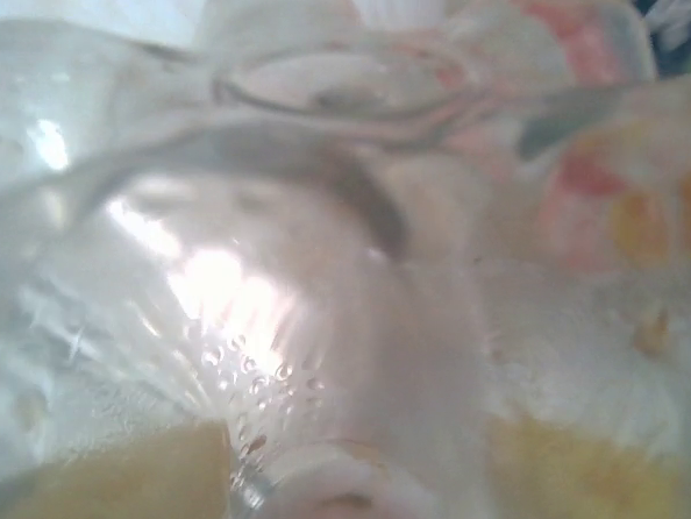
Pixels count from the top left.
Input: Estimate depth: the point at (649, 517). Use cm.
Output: 5.9 centimeters
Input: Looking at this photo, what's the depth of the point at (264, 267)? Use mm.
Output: 144 millimeters
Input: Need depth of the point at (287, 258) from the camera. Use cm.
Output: 14.4 centimeters
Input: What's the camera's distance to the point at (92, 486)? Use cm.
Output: 7.0 centimeters
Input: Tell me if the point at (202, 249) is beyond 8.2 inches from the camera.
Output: No
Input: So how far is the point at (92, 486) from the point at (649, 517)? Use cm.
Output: 8.0 centimeters
